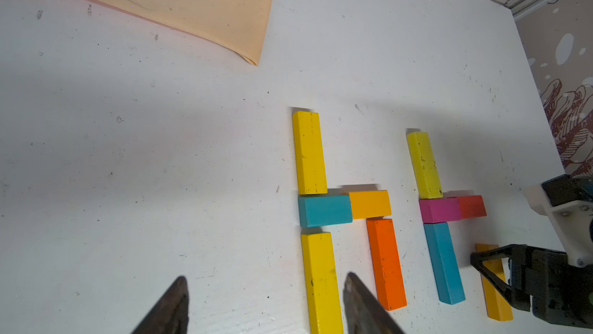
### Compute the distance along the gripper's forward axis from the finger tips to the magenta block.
19.7 centimetres

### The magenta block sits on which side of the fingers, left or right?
Right

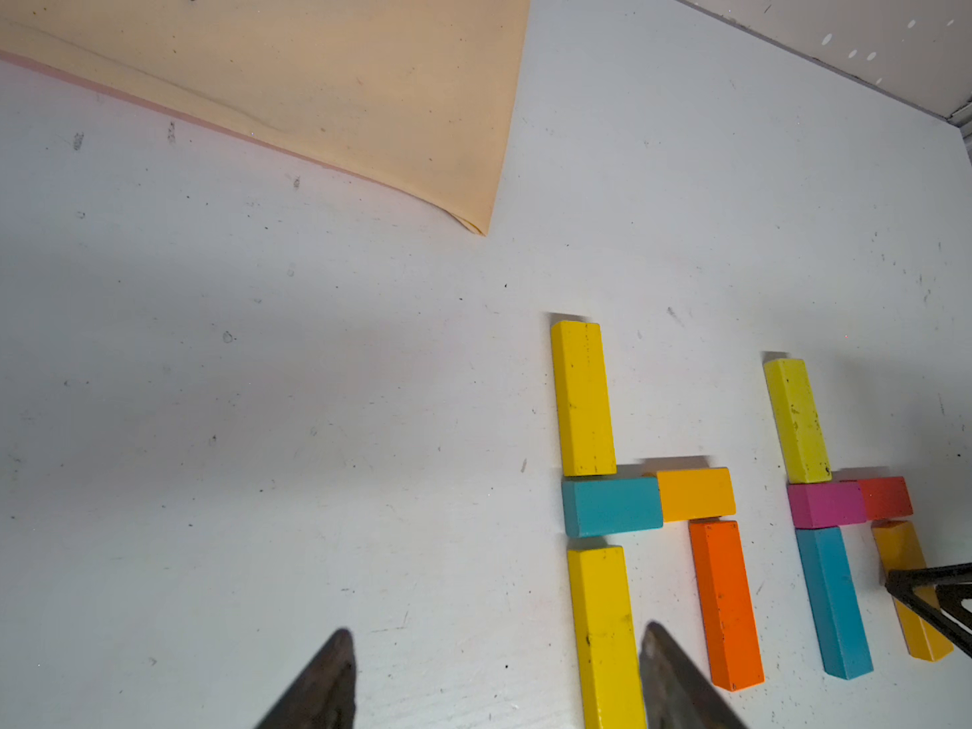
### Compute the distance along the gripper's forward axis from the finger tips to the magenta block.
19.1 centimetres

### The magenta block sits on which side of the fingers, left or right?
Right

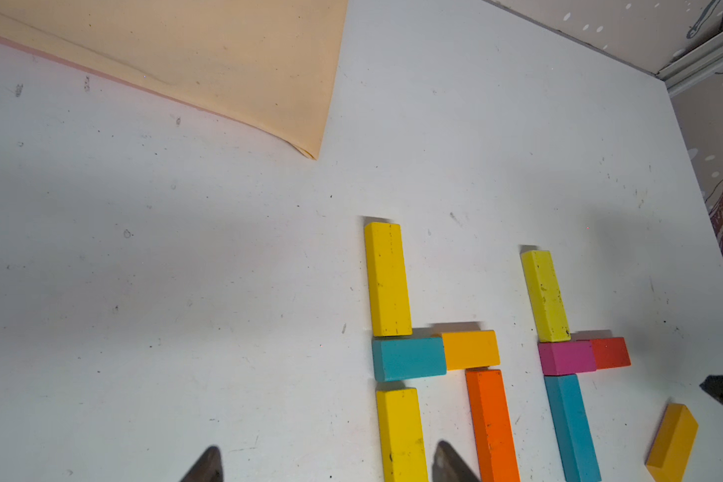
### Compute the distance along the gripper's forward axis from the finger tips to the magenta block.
19.5 centimetres

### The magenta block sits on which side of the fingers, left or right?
Right

